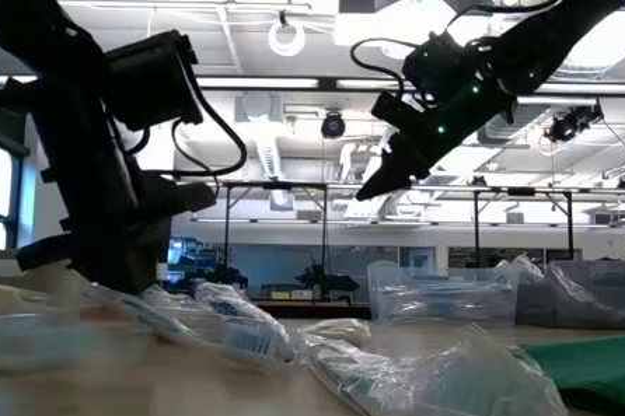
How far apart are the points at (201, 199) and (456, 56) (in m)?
0.41
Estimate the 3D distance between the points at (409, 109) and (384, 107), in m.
0.03
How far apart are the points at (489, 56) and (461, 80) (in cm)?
5.7
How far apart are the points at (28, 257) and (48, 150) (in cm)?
9.5
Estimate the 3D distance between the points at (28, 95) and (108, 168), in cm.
8.1
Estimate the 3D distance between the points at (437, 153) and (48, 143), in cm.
42.7
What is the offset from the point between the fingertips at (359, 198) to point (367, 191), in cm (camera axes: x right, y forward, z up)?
1.0, -1.3, 0.8
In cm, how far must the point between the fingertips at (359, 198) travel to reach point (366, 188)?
2.0
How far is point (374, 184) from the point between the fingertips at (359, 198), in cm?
3.2
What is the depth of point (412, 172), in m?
0.51
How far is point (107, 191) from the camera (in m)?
0.36
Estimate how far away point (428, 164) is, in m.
0.51
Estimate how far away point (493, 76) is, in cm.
59.2
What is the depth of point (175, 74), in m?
0.36
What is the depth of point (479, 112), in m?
0.55
